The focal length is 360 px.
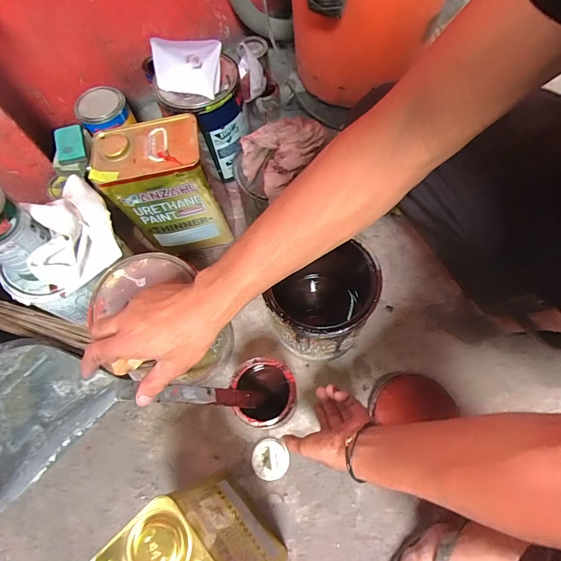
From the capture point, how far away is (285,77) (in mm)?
915

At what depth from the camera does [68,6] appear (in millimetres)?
623

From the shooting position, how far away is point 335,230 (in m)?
0.322

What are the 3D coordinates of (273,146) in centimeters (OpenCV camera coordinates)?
(-1.1, -21.2, 57.3)

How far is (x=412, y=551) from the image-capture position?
1.663ft

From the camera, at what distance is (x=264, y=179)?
548 mm

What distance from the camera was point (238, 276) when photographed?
33.8cm

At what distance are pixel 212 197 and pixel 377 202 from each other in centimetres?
34.7

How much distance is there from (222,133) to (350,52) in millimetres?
273

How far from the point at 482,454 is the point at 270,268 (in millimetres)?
230

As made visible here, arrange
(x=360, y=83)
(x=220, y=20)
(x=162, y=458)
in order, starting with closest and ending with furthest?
(x=162, y=458), (x=360, y=83), (x=220, y=20)

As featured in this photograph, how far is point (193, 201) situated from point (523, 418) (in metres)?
0.507

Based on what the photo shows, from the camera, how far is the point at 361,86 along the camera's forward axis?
728 millimetres

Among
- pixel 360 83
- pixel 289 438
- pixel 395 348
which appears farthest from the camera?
pixel 360 83

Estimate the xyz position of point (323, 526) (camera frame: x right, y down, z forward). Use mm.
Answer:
(65, 369, 543)

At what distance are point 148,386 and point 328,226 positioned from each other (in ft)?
0.821

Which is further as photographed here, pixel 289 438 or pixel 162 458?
pixel 162 458

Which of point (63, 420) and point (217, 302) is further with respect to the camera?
point (63, 420)

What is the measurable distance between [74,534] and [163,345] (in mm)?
419

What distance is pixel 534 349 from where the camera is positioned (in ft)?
2.049

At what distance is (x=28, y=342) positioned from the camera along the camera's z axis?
554mm

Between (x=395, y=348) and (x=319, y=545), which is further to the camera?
(x=395, y=348)

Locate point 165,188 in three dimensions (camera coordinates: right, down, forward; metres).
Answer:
(-0.173, -0.139, 0.546)
